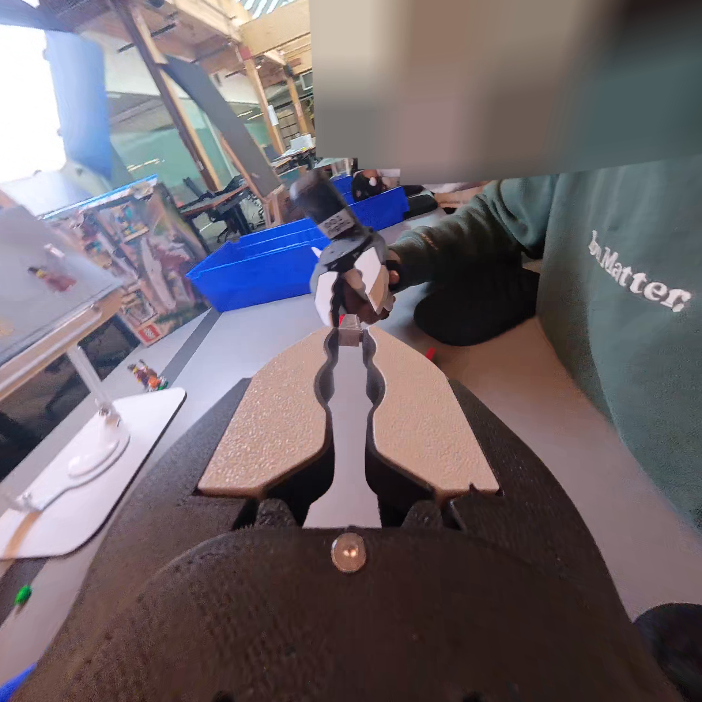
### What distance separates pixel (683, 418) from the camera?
roughly 0.173 metres

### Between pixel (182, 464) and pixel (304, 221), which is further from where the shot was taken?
pixel (304, 221)

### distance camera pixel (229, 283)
roughly 0.613 metres

